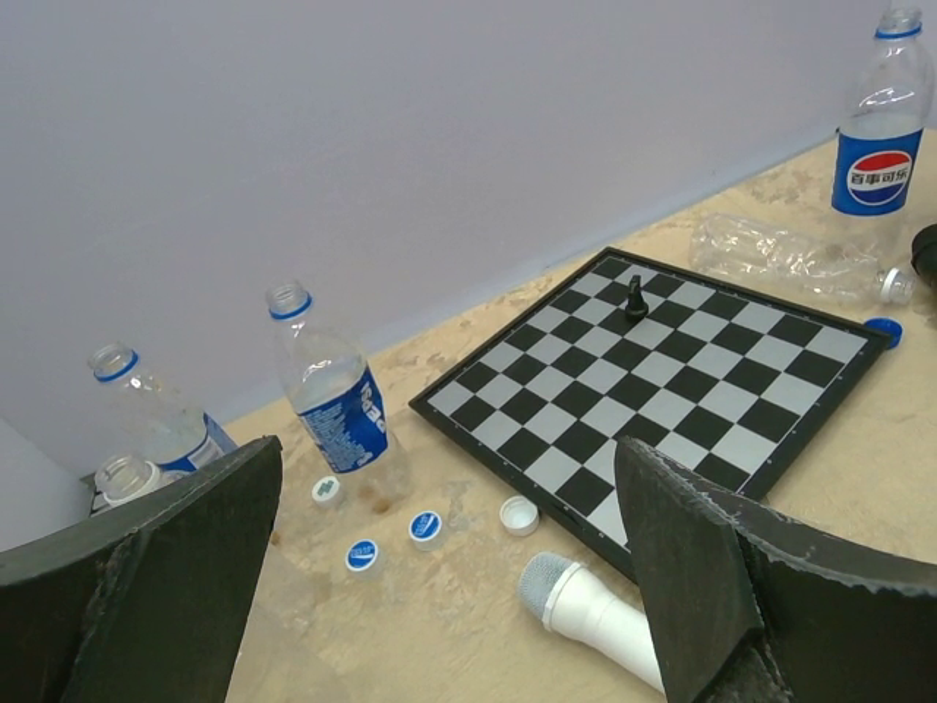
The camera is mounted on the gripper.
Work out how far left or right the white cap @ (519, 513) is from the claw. 4.3 centimetres to the right
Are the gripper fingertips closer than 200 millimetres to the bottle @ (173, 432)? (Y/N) N
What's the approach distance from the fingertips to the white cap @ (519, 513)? 13.4 centimetres
